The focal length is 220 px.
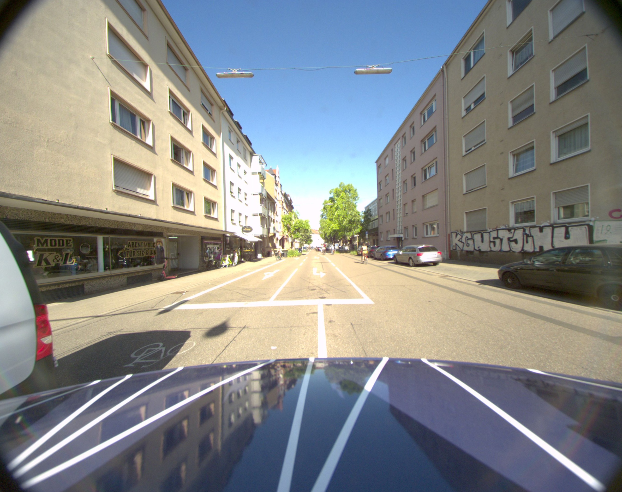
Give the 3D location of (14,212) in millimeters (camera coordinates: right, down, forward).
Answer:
(-8135, -989, 5963)

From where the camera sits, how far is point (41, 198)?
6.65 meters

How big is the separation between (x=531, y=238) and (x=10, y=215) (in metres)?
19.9

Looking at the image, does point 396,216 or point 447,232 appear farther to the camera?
point 396,216

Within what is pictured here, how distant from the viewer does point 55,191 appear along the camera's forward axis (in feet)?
23.0

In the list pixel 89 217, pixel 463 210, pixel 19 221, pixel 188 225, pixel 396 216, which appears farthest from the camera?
pixel 396 216

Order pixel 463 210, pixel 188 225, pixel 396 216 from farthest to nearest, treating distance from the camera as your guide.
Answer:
pixel 396 216 → pixel 463 210 → pixel 188 225

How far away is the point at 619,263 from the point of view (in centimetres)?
474

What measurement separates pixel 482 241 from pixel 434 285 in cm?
864

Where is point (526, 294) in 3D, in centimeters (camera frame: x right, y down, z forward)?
(685, 147, 697)

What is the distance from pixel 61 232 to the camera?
7.21 meters

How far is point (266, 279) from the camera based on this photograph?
1176cm

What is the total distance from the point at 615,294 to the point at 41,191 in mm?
15182

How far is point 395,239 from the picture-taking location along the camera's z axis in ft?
97.9

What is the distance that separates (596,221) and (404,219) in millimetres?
18267

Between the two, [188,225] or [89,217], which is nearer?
[89,217]

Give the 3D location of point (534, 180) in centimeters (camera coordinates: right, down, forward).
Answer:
(1093, -336, 1075)

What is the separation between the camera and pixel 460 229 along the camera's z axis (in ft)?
53.9

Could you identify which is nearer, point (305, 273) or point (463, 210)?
point (305, 273)

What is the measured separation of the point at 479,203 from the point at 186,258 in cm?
2027

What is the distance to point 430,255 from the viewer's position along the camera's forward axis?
13918 mm

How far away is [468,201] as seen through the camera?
1546 centimetres

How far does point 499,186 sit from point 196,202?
1928cm
